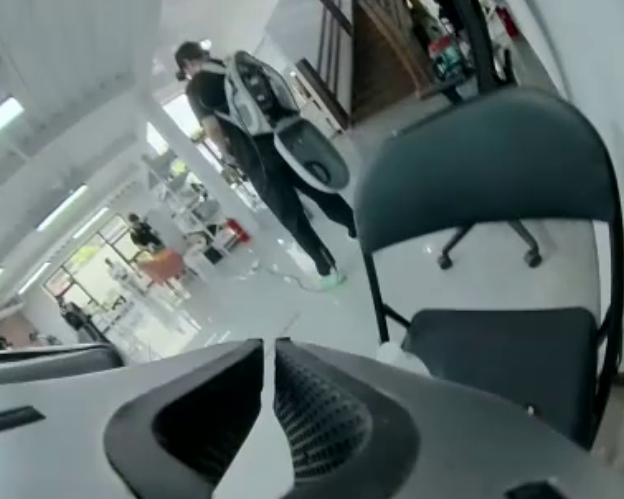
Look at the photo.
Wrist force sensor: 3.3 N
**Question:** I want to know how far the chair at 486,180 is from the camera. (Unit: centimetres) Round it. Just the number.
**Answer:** 34

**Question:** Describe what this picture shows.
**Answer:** A tilted view of a bright indoor workspace shows a dark folding chair on the right and a person in dark clothes wearing a large white and grey pack on their back, with more people in the background.

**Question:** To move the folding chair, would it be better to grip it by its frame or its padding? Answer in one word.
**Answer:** Frame

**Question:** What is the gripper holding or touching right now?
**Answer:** Nothing that can be seen.

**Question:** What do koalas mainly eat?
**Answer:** Koalas mainly eat eucalyptus leaves.

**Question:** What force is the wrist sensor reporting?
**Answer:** 3.3 N

